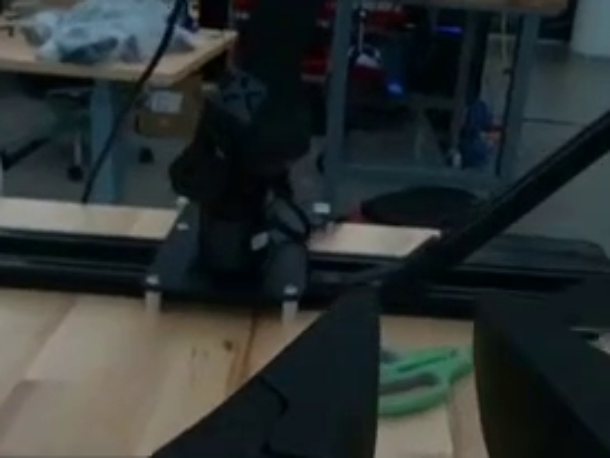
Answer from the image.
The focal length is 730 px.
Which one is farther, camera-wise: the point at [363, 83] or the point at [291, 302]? the point at [363, 83]
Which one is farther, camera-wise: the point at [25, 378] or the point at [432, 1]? the point at [432, 1]
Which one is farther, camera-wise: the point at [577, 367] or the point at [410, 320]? the point at [410, 320]
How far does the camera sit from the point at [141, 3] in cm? 188.1 cm
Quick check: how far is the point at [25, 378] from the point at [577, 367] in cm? 46.4 cm
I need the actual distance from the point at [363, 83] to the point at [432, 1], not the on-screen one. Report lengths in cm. 122.4 cm
